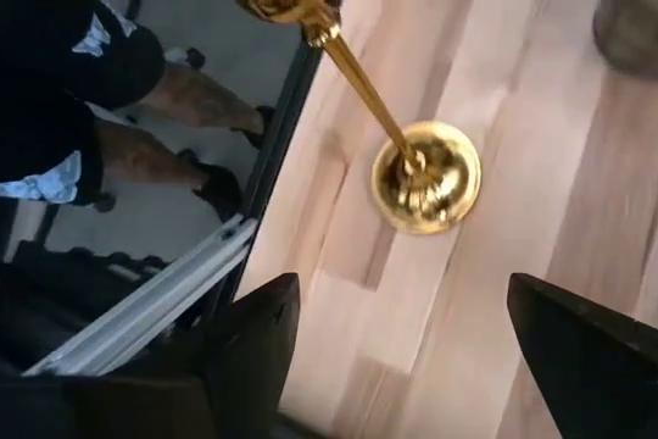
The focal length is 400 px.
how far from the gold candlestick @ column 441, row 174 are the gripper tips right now 14.0cm
